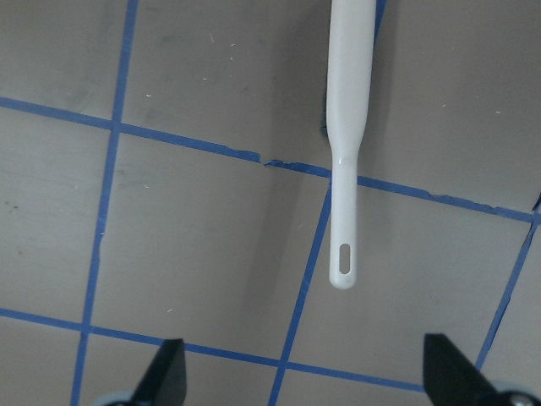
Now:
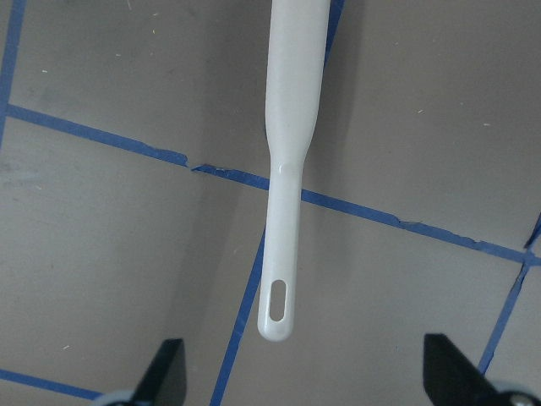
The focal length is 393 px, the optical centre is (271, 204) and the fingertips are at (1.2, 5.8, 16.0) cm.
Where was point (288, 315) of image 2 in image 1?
[353, 269]
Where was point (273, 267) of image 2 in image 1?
[340, 235]
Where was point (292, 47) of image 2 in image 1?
[347, 66]
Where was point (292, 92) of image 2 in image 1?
[348, 101]
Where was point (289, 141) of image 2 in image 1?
[347, 139]
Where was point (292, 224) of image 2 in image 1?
[352, 203]
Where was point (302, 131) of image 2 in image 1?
[356, 130]
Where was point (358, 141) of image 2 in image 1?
[395, 133]
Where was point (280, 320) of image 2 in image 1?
[347, 272]
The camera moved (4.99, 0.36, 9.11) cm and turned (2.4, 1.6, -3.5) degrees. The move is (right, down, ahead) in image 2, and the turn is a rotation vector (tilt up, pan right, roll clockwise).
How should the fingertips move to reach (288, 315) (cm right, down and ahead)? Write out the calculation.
Match in image 1: (353, 269)
Lens distortion: small
Corrected for the turn = (353, 269) rotated by (-2.4, -1.6, 3.5) degrees = (338, 290)
Shift in x = 338 − 288 = 50 px
Pixels from centre = 338 − 271 = 67 px
Depth = (focal length × move right − pixels from centre × move ahead) ÷ shift = (393 × 4.99 − 67 × 9.11) ÷ 50 = (1961.07 − 610.37) ÷ 50 = 1350.7 ÷ 50 = 27.0 cm
Right of the camera = (x − centre x) × depth ÷ focal length = (288 − 271) × 27.0 ÷ 393 = 1.2 cm
Down from the camera = (y − centre y) × depth ÷ focal length = (315 − 204) × 27.0 ÷ 393 = 7.6 cm
From the fingertips = (right, down, depth) − fingertips = (1.2, 7.6, 27.0) − (1.2, 5.8, 16.0) = (0.0, 1.8, 11.0) cm
Would closing now pinch that exact spot? no
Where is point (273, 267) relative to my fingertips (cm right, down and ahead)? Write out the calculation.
Match in image 1: (340, 235)
Lens distortion: small
Corrected for the turn = (340, 235) rotated by (-2.4, -1.6, 3.5) degrees = (327, 255)
Shift in x = 327 − 273 = 54 px
Pixels from centre = 327 − 271 = 56 px
Depth = (focal length × move right − pixels from centre × move ahead) ÷ shift = (393 × 4.99 − 56 × 9.11) ÷ 54 = (1961.07 − 510.16) ÷ 54 = 1450.91 ÷ 54 = 26.9 cm
Right of the camera = (x − centre x) × depth ÷ focal length = (273 − 271) × 26.9 ÷ 393 = 0.1 cm
Down from the camera = (y − centre y) × depth ÷ focal length = (267 − 204) × 26.9 ÷ 393 = 4.3 cm
From the fingertips = (right, down, depth) − fingertips = (0.1, 4.3, 26.9) − (1.2, 5.8, 16.0) = (-1.1, -1.5, 10.9) cm
Would closing now pinch that exact spot? no
